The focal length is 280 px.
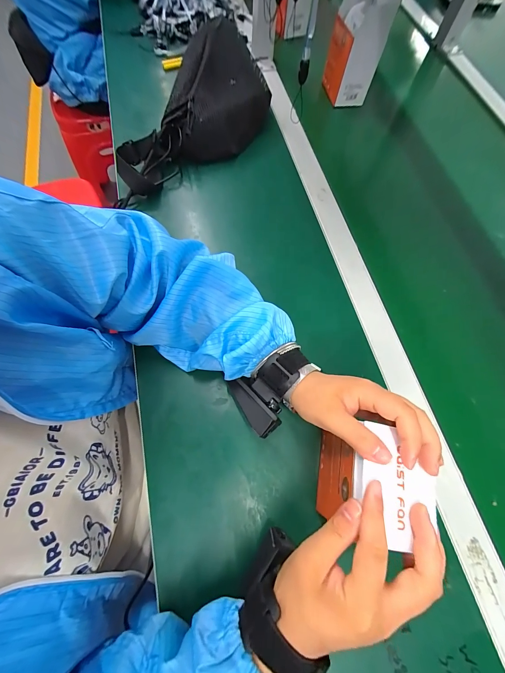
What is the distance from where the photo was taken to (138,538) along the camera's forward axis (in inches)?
14.29

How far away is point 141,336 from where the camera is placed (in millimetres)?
297

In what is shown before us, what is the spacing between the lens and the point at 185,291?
28.0cm

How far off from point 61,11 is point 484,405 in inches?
53.10

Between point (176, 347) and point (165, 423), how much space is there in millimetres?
91

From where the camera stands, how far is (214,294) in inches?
11.57

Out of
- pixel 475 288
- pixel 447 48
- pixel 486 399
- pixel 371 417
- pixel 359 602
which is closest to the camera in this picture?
pixel 359 602

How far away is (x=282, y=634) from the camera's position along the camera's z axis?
0.185 m

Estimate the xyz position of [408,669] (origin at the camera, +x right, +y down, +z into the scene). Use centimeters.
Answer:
(14.1, 30.2, 25.1)

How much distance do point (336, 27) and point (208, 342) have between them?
0.620m

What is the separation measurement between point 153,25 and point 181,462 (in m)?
0.919

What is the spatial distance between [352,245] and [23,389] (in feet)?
1.374

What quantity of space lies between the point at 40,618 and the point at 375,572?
236 mm

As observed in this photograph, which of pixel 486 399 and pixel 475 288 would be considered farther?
pixel 486 399

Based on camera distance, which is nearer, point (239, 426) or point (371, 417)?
point (371, 417)

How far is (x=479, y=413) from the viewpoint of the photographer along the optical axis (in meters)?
0.519

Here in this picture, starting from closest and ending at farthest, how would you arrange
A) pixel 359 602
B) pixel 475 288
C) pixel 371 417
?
1. pixel 359 602
2. pixel 371 417
3. pixel 475 288

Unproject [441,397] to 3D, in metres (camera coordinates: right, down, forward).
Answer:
(0.384, 0.123, 0.562)

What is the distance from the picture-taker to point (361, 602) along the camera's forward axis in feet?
0.559

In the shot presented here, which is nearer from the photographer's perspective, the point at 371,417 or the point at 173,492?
the point at 371,417

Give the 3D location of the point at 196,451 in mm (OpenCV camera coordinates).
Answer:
(-64, 131, 315)

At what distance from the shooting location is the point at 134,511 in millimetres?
359

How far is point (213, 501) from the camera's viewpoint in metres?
0.295
